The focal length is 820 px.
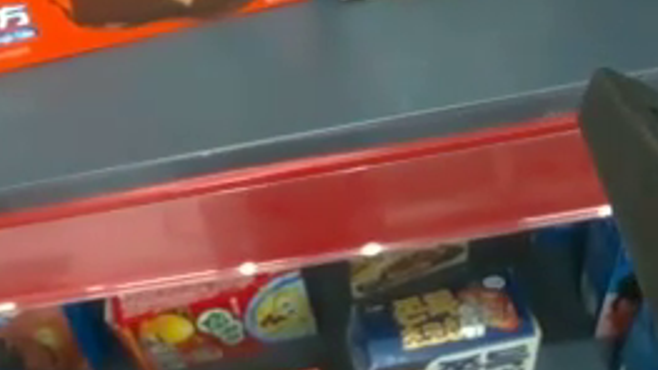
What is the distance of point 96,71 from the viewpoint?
0.321 m

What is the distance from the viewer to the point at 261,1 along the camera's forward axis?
0.330 meters

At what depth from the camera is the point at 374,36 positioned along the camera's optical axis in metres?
0.320

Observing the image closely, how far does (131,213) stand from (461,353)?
29.3 cm

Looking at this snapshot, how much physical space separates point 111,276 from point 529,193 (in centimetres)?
15.3

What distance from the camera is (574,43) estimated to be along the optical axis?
0.308 m

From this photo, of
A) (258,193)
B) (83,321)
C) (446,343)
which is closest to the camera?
(258,193)

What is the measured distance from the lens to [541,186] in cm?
30.0

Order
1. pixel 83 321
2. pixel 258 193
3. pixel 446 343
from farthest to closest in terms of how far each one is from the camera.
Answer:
pixel 83 321, pixel 446 343, pixel 258 193

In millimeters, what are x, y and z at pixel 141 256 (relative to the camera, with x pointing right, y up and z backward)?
(-70, -26, -297)

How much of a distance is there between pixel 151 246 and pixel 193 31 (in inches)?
3.65

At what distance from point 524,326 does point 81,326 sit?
343 mm

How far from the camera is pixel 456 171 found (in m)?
0.294

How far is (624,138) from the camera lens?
0.120 meters

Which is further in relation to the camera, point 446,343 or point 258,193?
point 446,343

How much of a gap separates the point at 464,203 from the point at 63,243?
0.475ft

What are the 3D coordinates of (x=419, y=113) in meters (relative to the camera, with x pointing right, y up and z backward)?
(0.030, 0.025, -0.293)

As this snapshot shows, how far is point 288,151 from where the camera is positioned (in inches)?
11.45

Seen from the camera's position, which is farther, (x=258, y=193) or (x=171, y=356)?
(x=171, y=356)

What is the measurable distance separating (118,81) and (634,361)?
45.4 cm

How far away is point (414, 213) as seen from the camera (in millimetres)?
300

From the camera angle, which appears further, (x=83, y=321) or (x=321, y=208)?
(x=83, y=321)

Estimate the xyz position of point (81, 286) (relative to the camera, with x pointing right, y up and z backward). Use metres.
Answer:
(-0.093, -0.038, -0.299)
